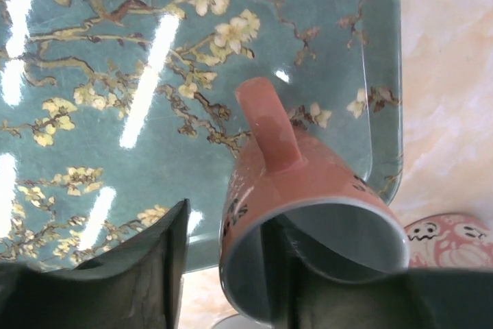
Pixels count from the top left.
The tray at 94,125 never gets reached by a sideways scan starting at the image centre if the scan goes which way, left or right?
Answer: right
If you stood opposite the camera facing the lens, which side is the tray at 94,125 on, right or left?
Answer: right
